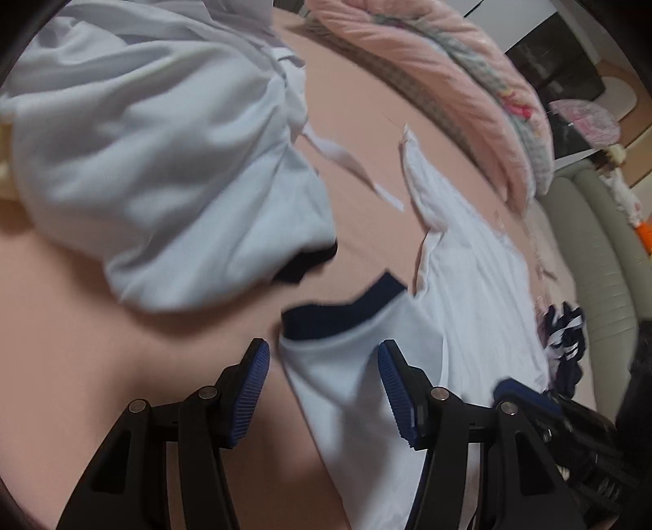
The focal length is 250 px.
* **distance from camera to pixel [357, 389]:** 11.3 centimetres
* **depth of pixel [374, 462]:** 10.6 centimetres
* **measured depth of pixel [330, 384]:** 11.0 centimetres
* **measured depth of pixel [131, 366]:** 8.1 centimetres
